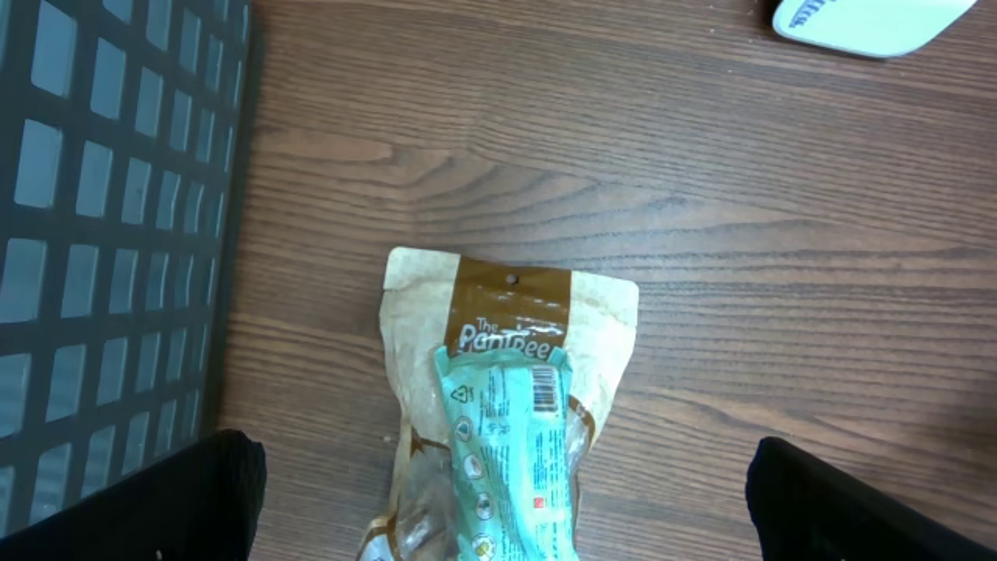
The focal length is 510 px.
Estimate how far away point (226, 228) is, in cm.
28.7
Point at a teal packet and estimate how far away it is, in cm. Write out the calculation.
Position in the image: (503, 387)
Endpoints: (452, 456), (566, 452)
Size in the image = sqrt((566 - 452)**2 + (456 - 452)**2) = 114 px
Actual size ~ 6.0 cm
Depth = focal length * actual size / size in the image = 510 * 6.0 / 114 = 26.8 cm
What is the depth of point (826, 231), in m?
0.313
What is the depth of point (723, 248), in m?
0.314
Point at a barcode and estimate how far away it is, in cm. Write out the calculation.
Position in the image: (546, 382)
Endpoints: (545, 365), (545, 412)
Size in the image = 412 - 365 = 47 px
Actual size ~ 2.5 cm
Depth = focal length * actual size / size in the image = 510 * 2.5 / 47 = 27.1 cm
